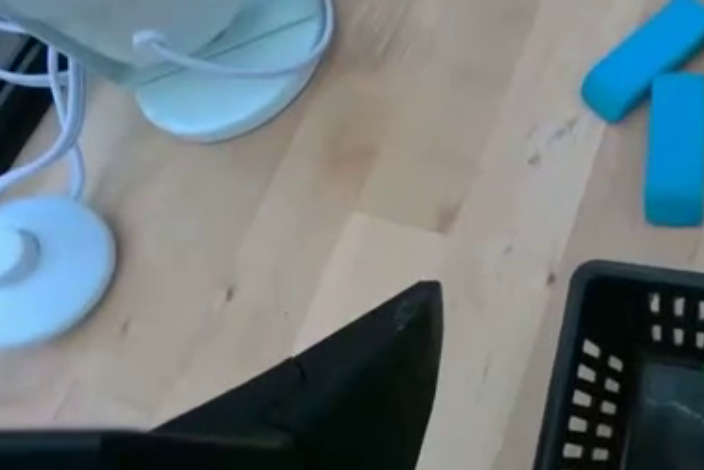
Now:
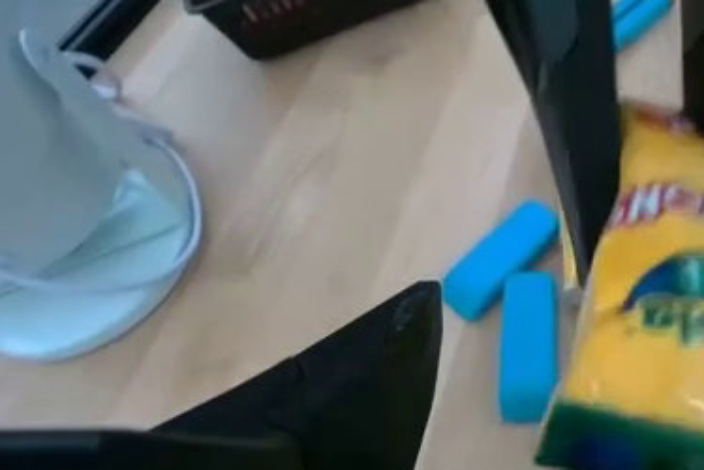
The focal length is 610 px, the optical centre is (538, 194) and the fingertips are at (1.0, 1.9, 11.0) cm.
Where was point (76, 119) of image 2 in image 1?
out of view
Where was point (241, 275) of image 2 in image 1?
[374, 67]
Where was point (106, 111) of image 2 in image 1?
out of view
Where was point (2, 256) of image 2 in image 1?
[160, 33]
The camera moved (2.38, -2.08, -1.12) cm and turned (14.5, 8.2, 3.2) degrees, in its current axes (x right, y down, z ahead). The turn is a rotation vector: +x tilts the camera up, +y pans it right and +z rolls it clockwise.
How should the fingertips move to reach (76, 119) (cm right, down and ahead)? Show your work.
In image 1: out of view, so can't triangulate
Estimated depth ≈ 25.2 cm
Right of the camera ≈ -19.4 cm
Down from the camera ≈ -3.2 cm
From the fingertips = (right, down, depth) − fingertips = (-19.4, -3.2, 25.2) − (1.0, 1.9, 11.0) = (-20.4, -5.1, 14.2) cm
Between the fingers? no
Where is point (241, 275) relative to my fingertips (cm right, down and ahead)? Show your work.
In image 1: (374, 67)
Lens distortion: small
Without the rotation = (374, 67) rotated by (-14.5, -8.2, -3.2) degrees = (277, 233)
Shift in y = 233 − 275 = -42 px
Pixels from centre = 233 − 194 = 39 px
Depth = (focal length × move down − pixels from centre × move ahead) / shift = (610 × (-2.08) − 39 × (-1.12)) / (-42) = (-1268.8 − (-43.68)) / (-42) = -1225.12 / (-42) = 29.2 cm
Right of the camera = (x − centre x) × depth / focal length = (241 − 538) × 29.2 / 610 = -14.2 cm
Down from the camera = (y − centre y) × depth / focal length = (275 − 194) × 29.2 / 610 = 3.9 cm
From the fingertips = (right, down, depth) − fingertips = (-14.2, 3.9, 29.2) − (1.0, 1.9, 11.0) = (-15.2, 2.0, 18.2) cm
Between the fingers? no
